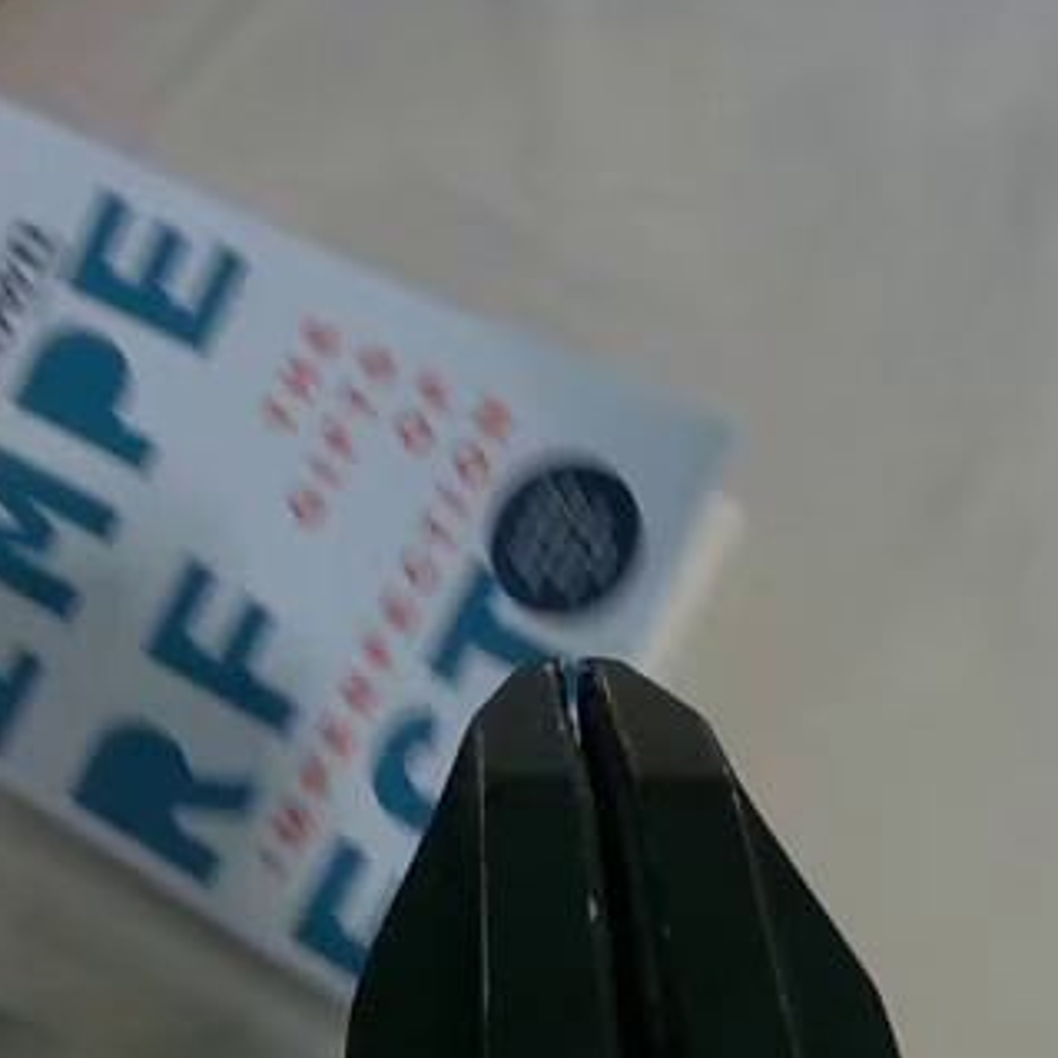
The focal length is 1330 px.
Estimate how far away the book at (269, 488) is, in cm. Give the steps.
Physical span ≈ 14.5 cm
Opposite edges: (103, 848), (369, 273)
Span in pixels = sqrt((369 - 103)^2 + (848 - 273)^2) = 634 px
Depth = focal length * physical span / span in pixels = 1330 * 14.5 / 634 = 30.4 cm
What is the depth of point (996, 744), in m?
0.311
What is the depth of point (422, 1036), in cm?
6.9
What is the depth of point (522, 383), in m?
0.294
